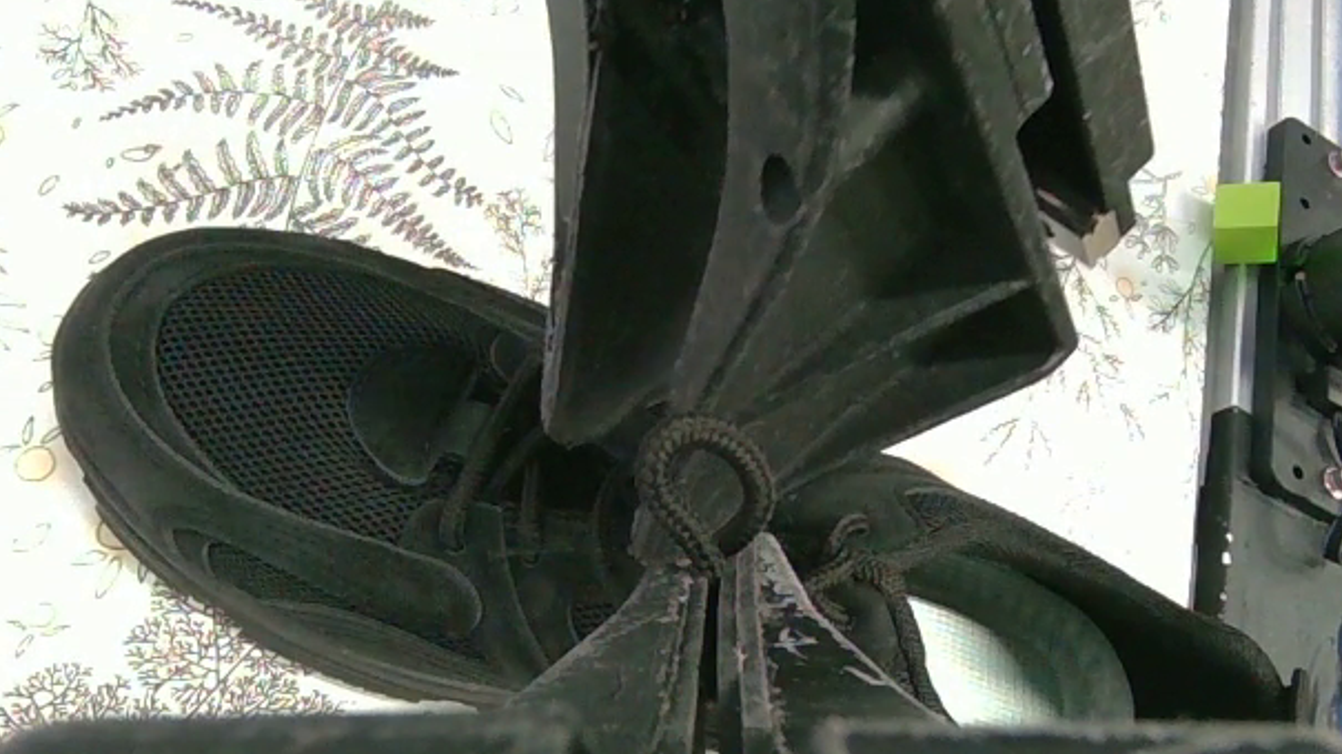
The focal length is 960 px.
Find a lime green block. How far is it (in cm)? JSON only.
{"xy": [1249, 200], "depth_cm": 41.2}
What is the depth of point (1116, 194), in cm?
14.1
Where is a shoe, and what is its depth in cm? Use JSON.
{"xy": [296, 378], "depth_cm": 18.5}
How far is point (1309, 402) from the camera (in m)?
0.395
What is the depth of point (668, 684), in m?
0.084
